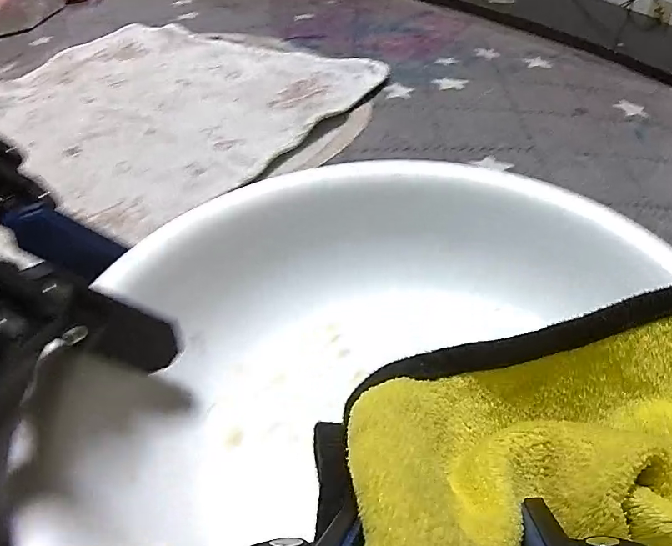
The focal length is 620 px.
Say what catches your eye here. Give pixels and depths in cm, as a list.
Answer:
- yellow microfibre cloth (614, 441): 12.9 cm

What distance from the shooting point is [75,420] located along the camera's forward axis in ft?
0.557

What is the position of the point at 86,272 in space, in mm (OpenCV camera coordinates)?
(-86, -3, 201)

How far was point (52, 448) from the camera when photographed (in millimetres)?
157

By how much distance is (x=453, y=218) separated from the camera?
239 millimetres

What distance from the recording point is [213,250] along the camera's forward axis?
222 millimetres

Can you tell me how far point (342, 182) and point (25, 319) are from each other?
0.136 metres

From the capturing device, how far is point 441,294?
9.30 inches

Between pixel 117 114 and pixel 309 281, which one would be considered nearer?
pixel 309 281

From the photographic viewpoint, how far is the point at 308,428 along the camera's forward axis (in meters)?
0.197

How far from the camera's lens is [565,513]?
0.122m

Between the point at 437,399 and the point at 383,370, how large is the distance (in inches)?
0.93

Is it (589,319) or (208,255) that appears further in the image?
(208,255)

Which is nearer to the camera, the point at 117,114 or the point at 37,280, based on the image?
the point at 37,280

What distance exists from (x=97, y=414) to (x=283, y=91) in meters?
0.284

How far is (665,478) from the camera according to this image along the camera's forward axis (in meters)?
0.121

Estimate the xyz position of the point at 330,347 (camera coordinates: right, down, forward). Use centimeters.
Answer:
(-0.2, 2.6, 22.3)

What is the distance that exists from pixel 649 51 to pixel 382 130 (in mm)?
1670
